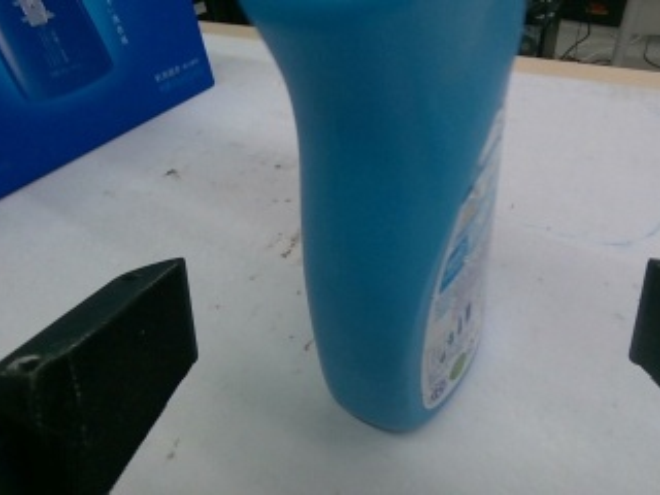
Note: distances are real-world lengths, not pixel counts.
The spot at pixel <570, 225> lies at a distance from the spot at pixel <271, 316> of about 6.4 in.
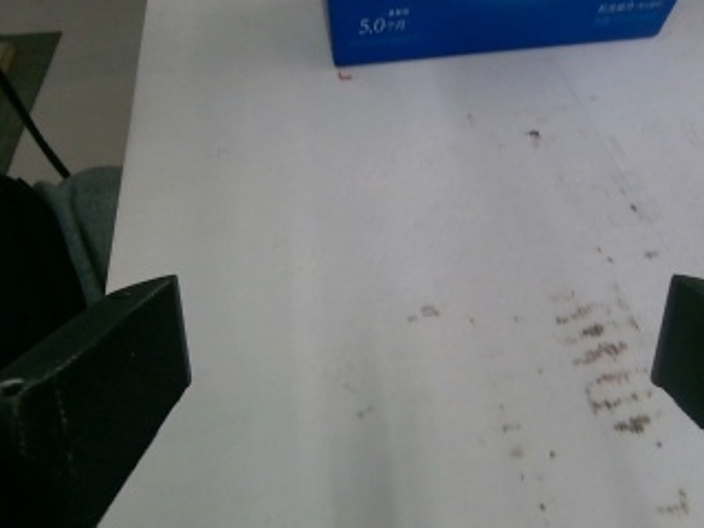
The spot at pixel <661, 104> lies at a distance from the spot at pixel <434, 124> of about 6.1 in.
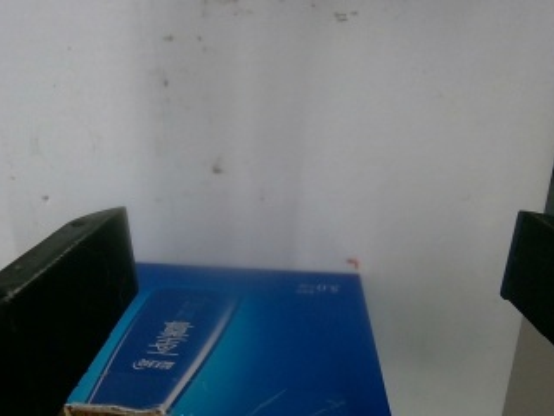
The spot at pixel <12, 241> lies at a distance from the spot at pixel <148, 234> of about 5.1 in.
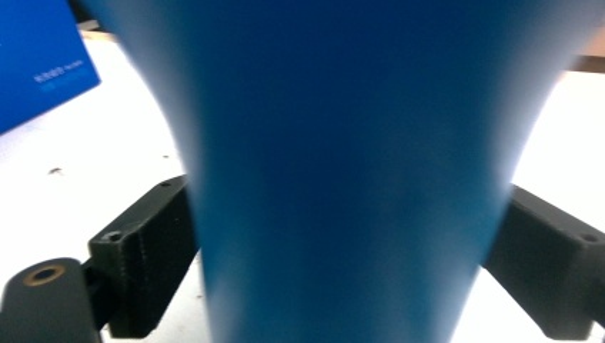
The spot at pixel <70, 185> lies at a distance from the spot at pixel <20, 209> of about 1.1 in.
